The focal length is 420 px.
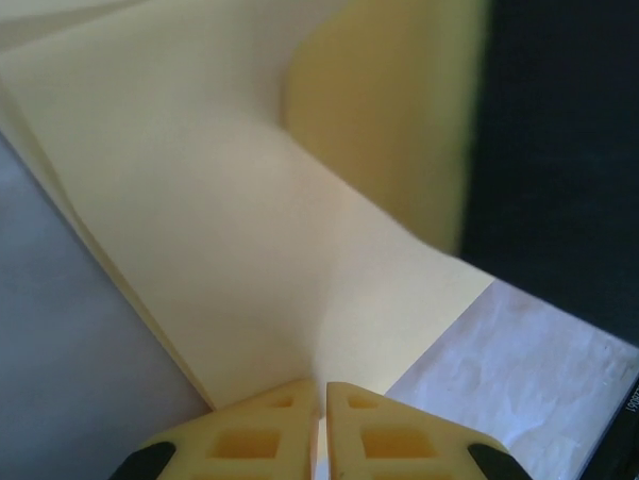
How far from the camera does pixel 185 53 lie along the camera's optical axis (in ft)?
0.210

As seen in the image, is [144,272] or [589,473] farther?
[589,473]

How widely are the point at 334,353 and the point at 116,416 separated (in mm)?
47

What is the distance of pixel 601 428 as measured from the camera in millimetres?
262

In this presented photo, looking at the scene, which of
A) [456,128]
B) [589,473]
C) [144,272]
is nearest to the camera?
[456,128]

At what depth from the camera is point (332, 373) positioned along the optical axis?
0.097m

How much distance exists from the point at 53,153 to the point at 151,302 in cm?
2.6

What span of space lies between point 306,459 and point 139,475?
0.023m

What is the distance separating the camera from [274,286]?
8.2 cm

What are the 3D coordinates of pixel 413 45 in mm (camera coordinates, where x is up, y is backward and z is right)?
(22, -46, 10)

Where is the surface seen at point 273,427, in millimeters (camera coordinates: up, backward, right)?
(-32, -70, -8)

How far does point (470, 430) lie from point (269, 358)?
3.9 centimetres

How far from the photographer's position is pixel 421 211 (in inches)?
1.95

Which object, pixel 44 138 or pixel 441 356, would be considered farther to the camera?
pixel 441 356

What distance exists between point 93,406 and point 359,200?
0.063 metres

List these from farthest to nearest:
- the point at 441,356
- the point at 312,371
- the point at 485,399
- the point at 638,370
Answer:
the point at 638,370 → the point at 485,399 → the point at 441,356 → the point at 312,371

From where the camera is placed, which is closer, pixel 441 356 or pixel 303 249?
pixel 303 249

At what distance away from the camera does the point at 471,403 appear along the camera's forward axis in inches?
5.64

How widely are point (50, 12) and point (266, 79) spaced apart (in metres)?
0.032

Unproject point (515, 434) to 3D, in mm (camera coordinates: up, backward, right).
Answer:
(-82, -173, 83)

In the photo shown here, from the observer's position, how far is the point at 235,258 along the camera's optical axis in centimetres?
7.6

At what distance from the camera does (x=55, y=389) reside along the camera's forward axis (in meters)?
0.060

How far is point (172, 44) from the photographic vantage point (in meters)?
0.063
